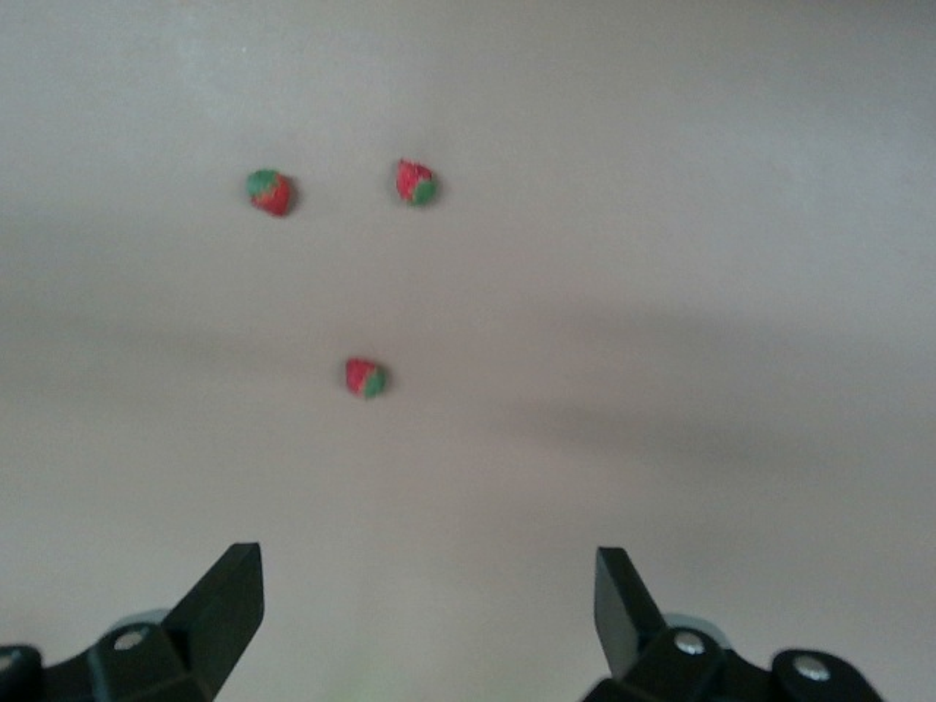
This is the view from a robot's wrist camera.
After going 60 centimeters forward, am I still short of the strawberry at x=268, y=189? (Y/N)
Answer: N.
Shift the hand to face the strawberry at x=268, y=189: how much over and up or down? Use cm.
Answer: Left by 14.4 centimeters, up by 15.4 centimeters.
